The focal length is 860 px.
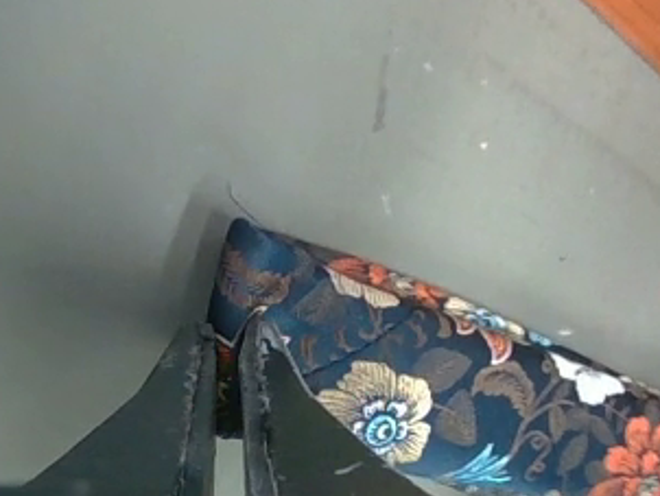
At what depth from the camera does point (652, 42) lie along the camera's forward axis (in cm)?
20.0

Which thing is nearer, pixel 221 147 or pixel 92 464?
pixel 92 464

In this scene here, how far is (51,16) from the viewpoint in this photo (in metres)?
0.132

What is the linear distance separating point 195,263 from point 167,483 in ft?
0.252

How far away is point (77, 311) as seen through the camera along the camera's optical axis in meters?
0.142

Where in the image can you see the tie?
(475, 403)

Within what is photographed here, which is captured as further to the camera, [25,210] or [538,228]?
[538,228]

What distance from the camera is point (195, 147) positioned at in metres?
0.149

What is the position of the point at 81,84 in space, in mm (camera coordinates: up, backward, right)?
(27, -136, -41)

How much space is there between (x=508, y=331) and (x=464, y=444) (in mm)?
27

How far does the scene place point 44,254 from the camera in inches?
5.40

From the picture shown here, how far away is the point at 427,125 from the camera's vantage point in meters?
0.176

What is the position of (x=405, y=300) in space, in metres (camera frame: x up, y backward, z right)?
(-0.010, -0.162, 0.014)

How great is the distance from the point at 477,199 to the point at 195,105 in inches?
2.68

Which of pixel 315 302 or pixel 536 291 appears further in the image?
pixel 536 291

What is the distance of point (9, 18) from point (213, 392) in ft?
0.223

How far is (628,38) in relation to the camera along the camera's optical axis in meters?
0.201

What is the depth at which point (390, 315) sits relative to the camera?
0.523 feet
